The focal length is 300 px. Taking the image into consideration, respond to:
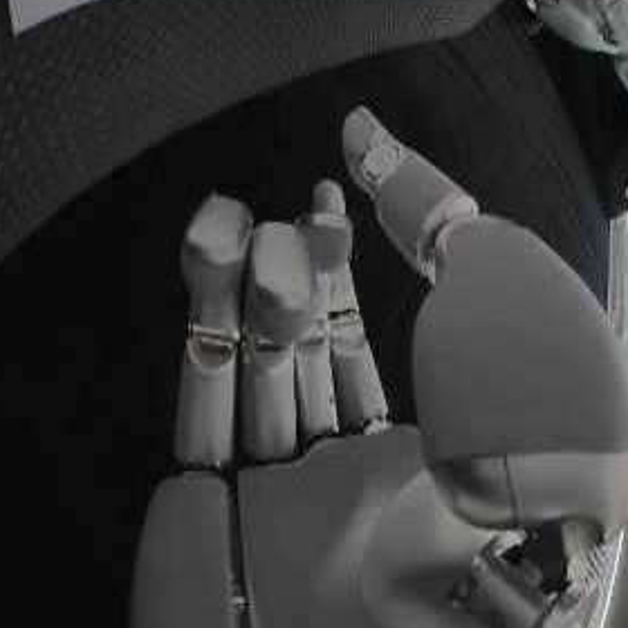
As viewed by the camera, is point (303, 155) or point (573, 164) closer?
point (303, 155)

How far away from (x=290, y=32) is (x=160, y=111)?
5.02 inches

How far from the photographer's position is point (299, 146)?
72.3 centimetres

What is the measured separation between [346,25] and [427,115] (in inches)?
32.05

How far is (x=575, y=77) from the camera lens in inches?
57.43

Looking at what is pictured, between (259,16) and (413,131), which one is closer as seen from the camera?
(259,16)

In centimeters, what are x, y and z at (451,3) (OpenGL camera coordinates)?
(20.6, 40.8, -34.5)

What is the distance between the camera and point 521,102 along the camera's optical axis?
124.7 centimetres

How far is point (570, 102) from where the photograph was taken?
5.265ft

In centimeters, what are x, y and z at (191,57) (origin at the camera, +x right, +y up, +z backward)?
(-9.9, 14.3, -18.3)

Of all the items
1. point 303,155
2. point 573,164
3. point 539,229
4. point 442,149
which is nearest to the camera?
point 303,155

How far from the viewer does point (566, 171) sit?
4.680 feet

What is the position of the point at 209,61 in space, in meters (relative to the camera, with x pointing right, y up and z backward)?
(-0.091, 0.152, -0.200)

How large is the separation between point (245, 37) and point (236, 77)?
44mm

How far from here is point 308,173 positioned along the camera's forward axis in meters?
0.727

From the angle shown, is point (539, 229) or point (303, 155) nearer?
point (303, 155)

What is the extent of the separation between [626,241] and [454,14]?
2775 mm

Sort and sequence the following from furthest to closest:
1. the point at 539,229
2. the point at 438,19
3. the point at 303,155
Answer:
the point at 539,229 → the point at 303,155 → the point at 438,19

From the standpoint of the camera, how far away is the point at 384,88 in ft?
2.796

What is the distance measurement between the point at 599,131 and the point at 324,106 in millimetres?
2611

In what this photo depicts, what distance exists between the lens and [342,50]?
0.316 m

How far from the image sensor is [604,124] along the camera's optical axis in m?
1.496

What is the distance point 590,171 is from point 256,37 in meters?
2.924
